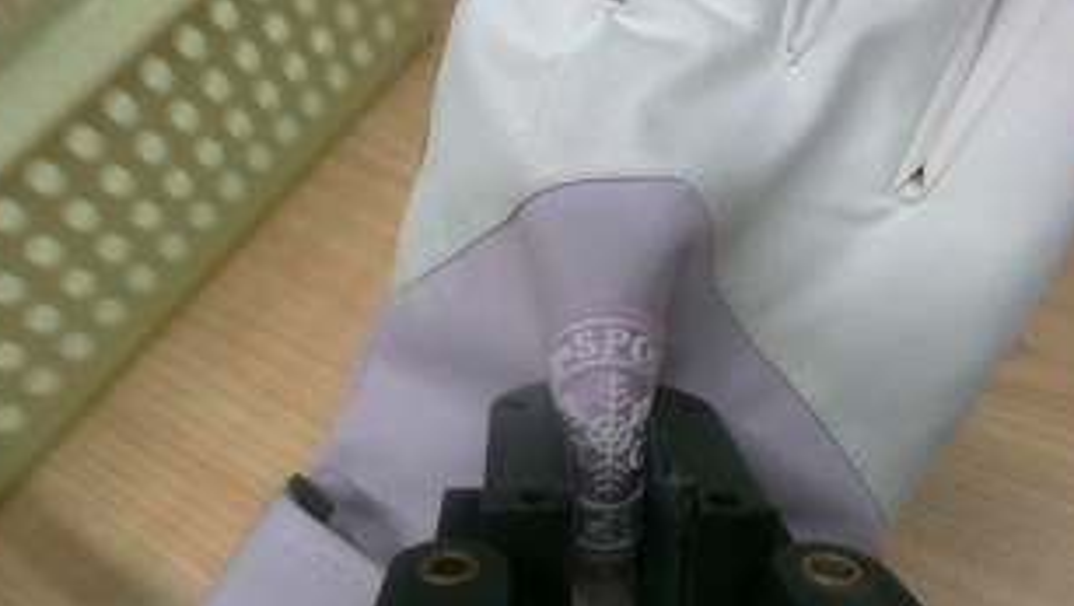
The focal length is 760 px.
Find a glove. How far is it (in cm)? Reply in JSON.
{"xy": [753, 194], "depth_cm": 10.0}
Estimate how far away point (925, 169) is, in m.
0.11
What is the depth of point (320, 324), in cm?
25.9
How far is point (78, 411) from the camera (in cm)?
25.5
